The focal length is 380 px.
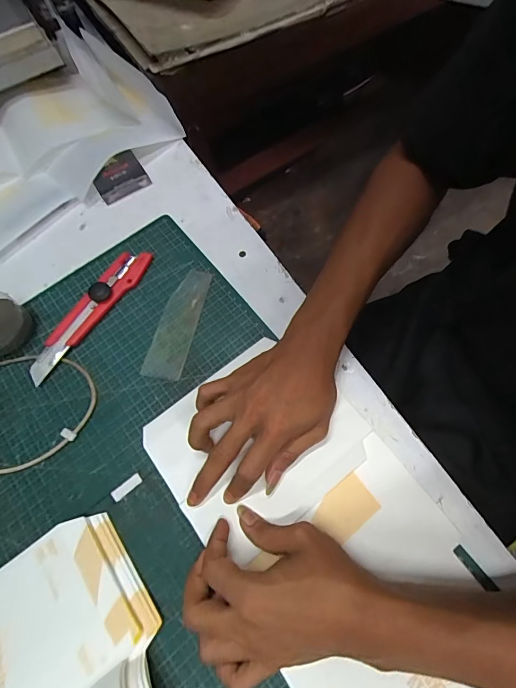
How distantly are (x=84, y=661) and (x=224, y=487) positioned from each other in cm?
15.0

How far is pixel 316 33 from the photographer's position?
1.590 ft

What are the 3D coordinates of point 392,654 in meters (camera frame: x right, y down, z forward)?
(0.093, 0.205, 0.248)

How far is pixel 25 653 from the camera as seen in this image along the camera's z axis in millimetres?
319

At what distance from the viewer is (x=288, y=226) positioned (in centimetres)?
125.0

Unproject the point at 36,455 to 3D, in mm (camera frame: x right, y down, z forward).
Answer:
(-200, 103, 393)

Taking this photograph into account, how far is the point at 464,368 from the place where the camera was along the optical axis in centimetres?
40.7

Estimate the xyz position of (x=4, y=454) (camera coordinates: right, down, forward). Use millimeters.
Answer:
(-232, 103, 400)

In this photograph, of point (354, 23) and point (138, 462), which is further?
point (354, 23)

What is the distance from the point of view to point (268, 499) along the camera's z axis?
0.336 m

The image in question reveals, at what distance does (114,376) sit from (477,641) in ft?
1.205

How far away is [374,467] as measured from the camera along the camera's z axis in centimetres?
33.0

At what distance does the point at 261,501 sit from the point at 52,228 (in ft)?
1.326

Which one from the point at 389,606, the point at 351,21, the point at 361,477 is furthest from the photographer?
the point at 351,21

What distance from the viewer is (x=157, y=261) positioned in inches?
17.72

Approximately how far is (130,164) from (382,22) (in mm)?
424

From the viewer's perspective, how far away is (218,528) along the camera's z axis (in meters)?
0.327

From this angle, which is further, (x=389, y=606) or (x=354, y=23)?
(x=354, y=23)

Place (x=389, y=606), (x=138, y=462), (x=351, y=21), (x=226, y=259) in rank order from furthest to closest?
(x=351, y=21)
(x=226, y=259)
(x=138, y=462)
(x=389, y=606)

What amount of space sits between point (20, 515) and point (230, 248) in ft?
1.068

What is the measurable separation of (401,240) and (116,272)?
314mm

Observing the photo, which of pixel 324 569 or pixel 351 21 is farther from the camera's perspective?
pixel 351 21

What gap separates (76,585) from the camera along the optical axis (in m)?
0.332
